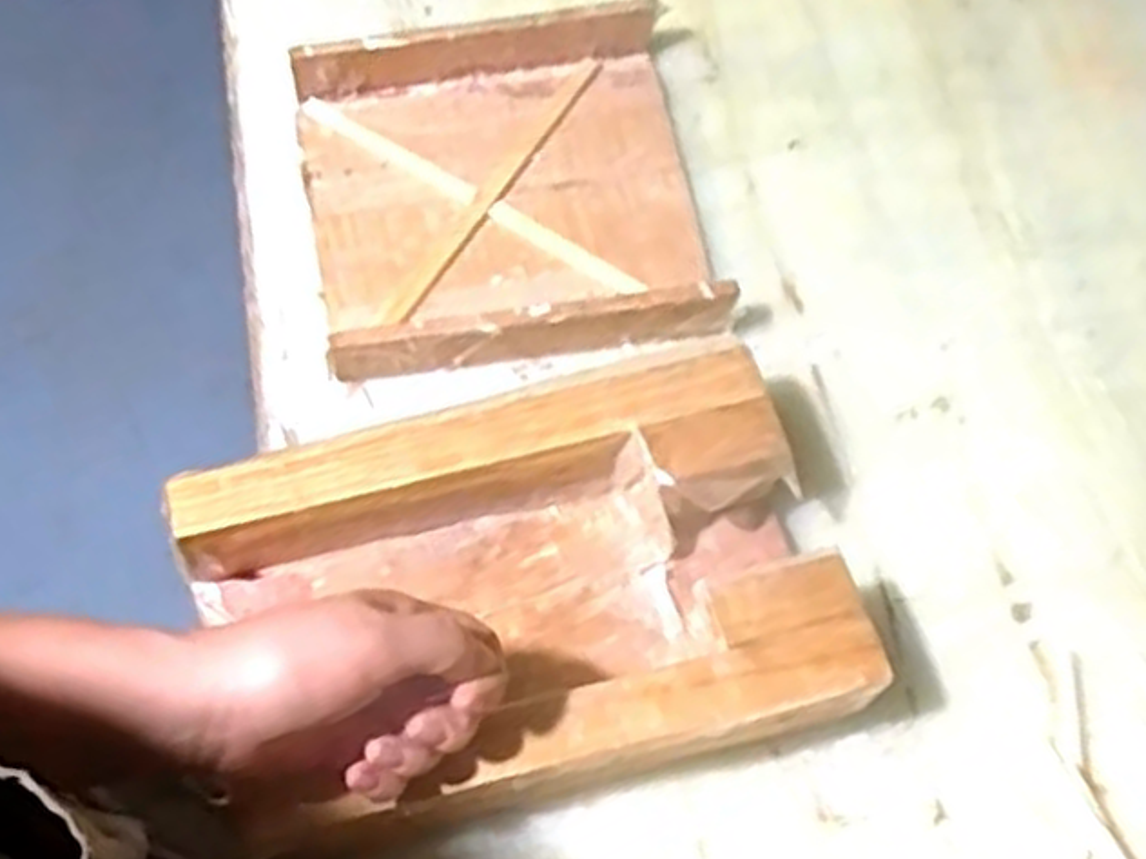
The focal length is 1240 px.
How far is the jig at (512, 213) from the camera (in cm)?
65.0
